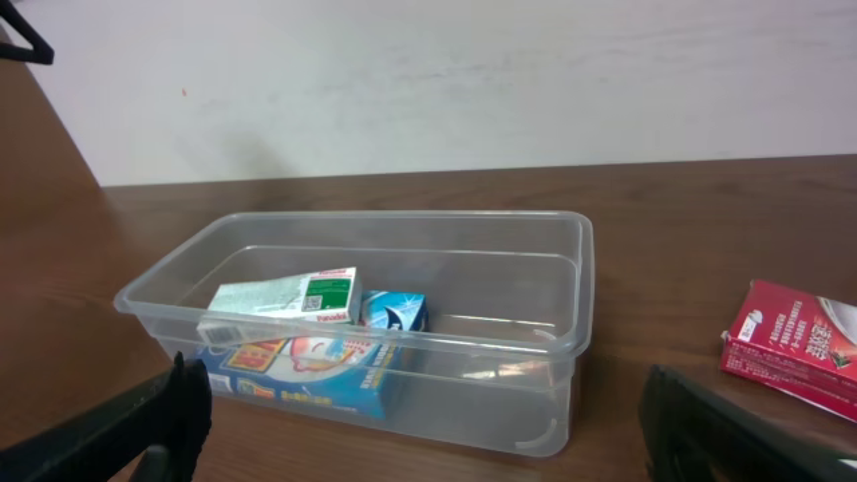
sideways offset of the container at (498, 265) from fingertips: right 5.5 cm
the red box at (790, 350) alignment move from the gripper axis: right 20.8 cm, down 8.8 cm
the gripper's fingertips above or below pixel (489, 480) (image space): above
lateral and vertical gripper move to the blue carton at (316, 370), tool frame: left 7.1 cm, down 12.2 cm
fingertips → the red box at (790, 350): 26.0 cm
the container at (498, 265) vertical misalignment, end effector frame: down 8.5 cm
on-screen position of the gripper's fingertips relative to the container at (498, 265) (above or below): below
